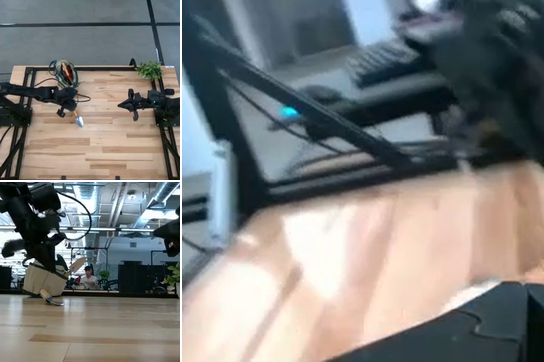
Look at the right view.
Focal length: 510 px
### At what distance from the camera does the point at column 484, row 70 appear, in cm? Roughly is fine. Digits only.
33

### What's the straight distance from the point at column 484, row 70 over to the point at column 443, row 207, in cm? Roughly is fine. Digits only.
27

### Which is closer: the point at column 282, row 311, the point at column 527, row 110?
point at column 527, row 110

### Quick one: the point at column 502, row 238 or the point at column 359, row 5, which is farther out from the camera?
point at column 359, row 5

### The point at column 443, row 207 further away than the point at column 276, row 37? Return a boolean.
False

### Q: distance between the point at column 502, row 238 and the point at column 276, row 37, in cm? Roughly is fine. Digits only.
498

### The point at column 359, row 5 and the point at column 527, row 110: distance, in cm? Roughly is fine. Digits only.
490

